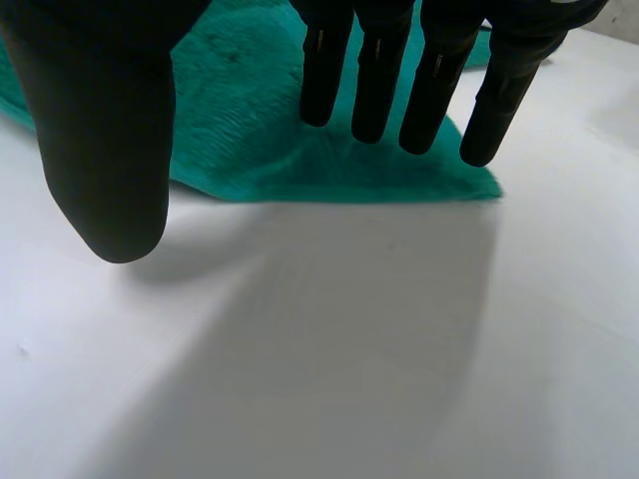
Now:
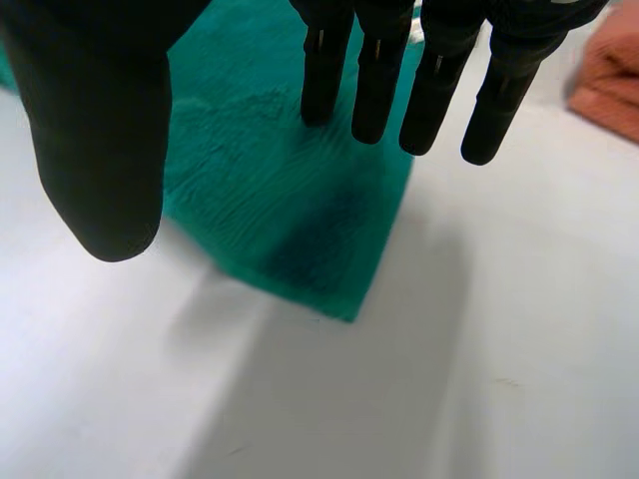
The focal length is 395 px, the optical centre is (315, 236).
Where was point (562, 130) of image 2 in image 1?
out of view
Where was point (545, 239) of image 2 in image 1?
out of view
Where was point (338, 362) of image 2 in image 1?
out of view
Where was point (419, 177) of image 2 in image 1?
[509, 271]
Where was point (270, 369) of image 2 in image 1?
out of view
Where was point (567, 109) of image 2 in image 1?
out of view
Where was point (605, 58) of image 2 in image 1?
out of view
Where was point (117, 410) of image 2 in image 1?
out of view
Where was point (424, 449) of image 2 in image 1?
out of view
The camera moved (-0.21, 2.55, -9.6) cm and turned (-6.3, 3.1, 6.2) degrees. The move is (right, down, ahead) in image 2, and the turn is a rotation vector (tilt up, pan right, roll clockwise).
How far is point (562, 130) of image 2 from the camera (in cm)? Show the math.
Same point in image 1: out of view, so can't triangulate
Estimated depth ≈ 29.8 cm
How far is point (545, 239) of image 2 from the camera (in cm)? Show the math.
Same point in image 1: out of view, so can't triangulate
Estimated depth ≈ 21.6 cm
